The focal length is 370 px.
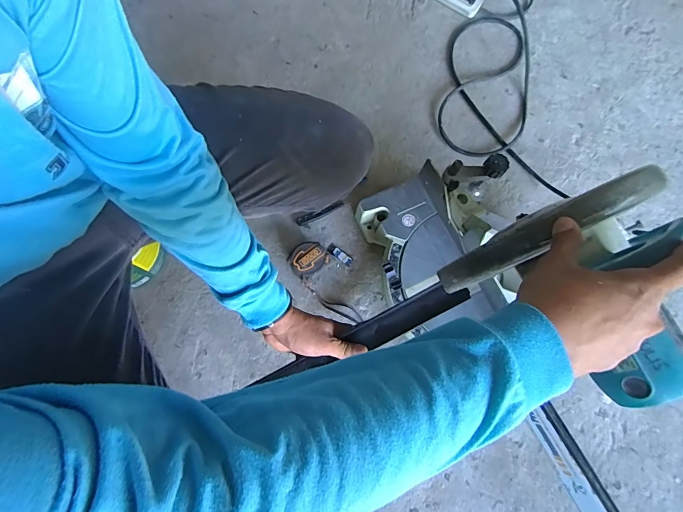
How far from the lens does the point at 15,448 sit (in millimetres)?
155

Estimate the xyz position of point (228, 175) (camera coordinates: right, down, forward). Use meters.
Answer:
(-0.130, -0.094, 0.430)

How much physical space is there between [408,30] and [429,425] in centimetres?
99.8

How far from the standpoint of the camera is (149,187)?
0.359 meters

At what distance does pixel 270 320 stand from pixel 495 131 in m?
0.716

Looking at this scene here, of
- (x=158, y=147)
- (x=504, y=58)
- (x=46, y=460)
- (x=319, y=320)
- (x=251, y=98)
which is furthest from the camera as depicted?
(x=504, y=58)

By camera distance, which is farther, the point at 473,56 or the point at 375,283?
the point at 473,56

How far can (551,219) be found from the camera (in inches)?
13.96

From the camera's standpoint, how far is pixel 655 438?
0.727 metres

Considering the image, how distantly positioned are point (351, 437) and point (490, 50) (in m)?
1.037

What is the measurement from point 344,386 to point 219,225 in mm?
256

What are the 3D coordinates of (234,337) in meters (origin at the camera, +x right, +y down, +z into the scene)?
(-0.218, 0.166, 0.754)

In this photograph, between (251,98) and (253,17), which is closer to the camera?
(251,98)

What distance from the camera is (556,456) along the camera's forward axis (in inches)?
24.40

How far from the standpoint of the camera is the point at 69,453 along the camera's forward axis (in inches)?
6.32

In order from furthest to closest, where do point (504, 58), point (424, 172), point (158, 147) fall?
point (504, 58)
point (424, 172)
point (158, 147)

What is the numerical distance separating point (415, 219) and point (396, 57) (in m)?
0.469

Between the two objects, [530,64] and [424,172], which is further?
[530,64]

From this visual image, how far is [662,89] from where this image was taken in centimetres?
93.9

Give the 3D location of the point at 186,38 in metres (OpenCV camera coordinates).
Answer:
(-0.398, -0.559, 0.954)

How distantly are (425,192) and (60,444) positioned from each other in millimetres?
684

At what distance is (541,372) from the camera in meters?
0.238

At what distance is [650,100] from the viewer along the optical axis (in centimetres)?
93.0
